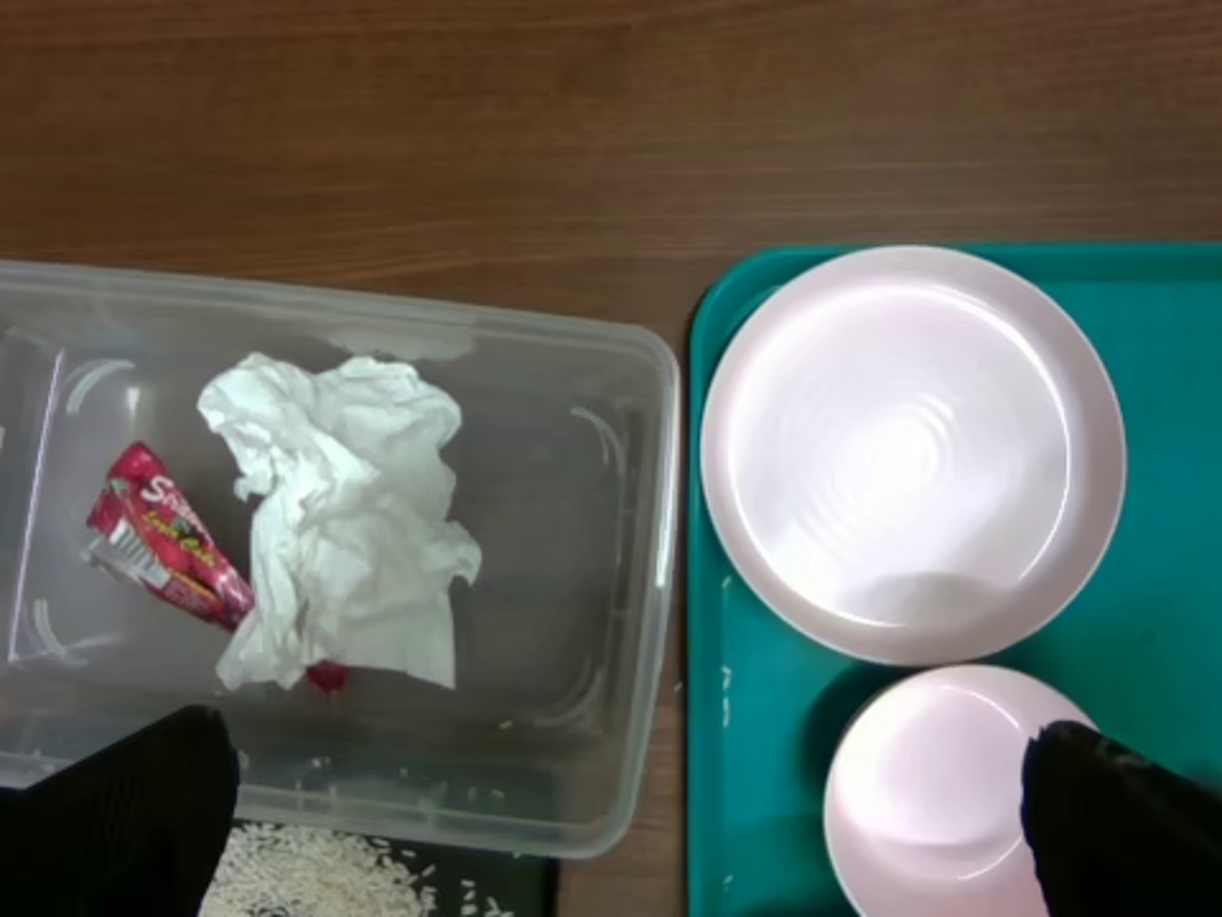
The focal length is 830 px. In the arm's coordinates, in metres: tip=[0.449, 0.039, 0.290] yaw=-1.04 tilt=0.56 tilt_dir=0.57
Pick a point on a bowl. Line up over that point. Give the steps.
Bowl: at (912, 434)
Going straight down, the gripper lands at: (643, 614)
Gap right in the image ≈ 0.123 m
Gap up in the image ≈ 0.076 m
Image right, in the arm's axes = (cos(yaw), sin(yaw)) = (cos(-1.04), sin(-1.04)) = (0.506, -0.862)
Image up, in the arm's axes = (-sin(yaw), cos(yaw)) = (0.862, 0.506)
Move = gap right * image right + gap up * image up = 0.123 * (0.506, -0.862) + 0.076 * (0.862, 0.506) = (0.128, -0.068) m
Target = tip + move = (0.449, 0.039) + (0.128, -0.068) = (0.577, -0.029) m
Distance to move = sqrt(0.128^2 + (-0.068)^2) = 0.145 m
Lined up already (within 0.02 m)? 0.145 >= 0.02, so no
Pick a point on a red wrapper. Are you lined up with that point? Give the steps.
Red wrapper: at (154, 546)
Going straight down, the gripper lands at: (643, 614)
Gap right in the image ≈ -0.211 m
Gap up in the image ≈ 0.022 m
Image right, in the arm's axes = (cos(yaw), sin(yaw)) = (cos(-1.04), sin(-1.04)) = (0.506, -0.862)
Image up, in the arm's axes = (-sin(yaw), cos(yaw)) = (0.862, 0.506)
Move = gap right * image right + gap up * image up = -0.211 * (0.506, -0.862) + 0.022 * (0.862, 0.506) = (-0.088, 0.193) m
Target = tip + move = (0.449, 0.039) + (-0.088, 0.193) = (0.361, 0.232) m
Distance to move = sqrt((-0.088)^2 + 0.193^2) = 0.212 m
Lined up (within 0.02 m)? 0.212 >= 0.02, so no
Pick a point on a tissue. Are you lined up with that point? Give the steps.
Tissue: at (334, 434)
Going straight down, the gripper lands at: (643, 614)
Gap right in the image ≈ -0.131 m
Gap up in the image ≈ 0.069 m
Image right, in the arm's axes = (cos(yaw), sin(yaw)) = (cos(-1.04), sin(-1.04)) = (0.506, -0.862)
Image up, in the arm's axes = (-sin(yaw), cos(yaw)) = (0.862, 0.506)
Move = gap right * image right + gap up * image up = -0.131 * (0.506, -0.862) + 0.069 * (0.862, 0.506) = (-0.007, 0.148) m
Target = tip + move = (0.449, 0.039) + (-0.007, 0.148) = (0.442, 0.187) m
Distance to move = sqrt((-0.007)^2 + 0.148^2) = 0.148 m
Lined up (within 0.02 m)? 0.148 >= 0.02, so no
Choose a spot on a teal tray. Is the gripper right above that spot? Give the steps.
Teal tray: at (1167, 648)
Going straight down, the gripper lands at: (643, 614)
Gap right in the image ≈ 0.237 m
Gap up in the image ≈ -0.022 m
Image right, in the arm's axes = (cos(yaw), sin(yaw)) = (cos(-1.04), sin(-1.04)) = (0.506, -0.862)
Image up, in the arm's axes = (-sin(yaw), cos(yaw)) = (0.862, 0.506)
Move = gap right * image right + gap up * image up = 0.237 * (0.506, -0.862) + (-0.022) * (0.862, 0.506) = (0.101, -0.215) m
Target = tip + move = (0.449, 0.039) + (0.101, -0.215) = (0.550, -0.176) m
Distance to move = sqrt(0.101^2 + (-0.215)^2) = 0.238 m
Lined up (within 0.02 m)? 0.238 >= 0.02, so no
